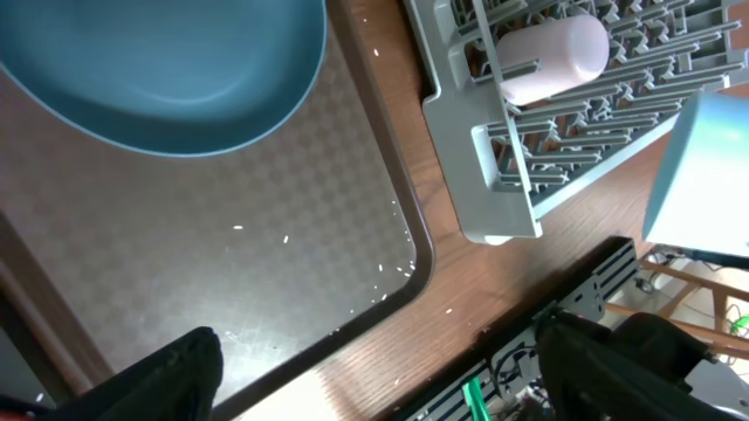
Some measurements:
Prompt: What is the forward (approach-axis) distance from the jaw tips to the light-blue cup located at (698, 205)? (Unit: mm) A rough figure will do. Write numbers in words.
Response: eighty-three millimetres

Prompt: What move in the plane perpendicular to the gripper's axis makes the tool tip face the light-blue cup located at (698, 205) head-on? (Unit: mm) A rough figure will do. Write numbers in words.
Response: right one hundred forty-five millimetres, then up zero millimetres

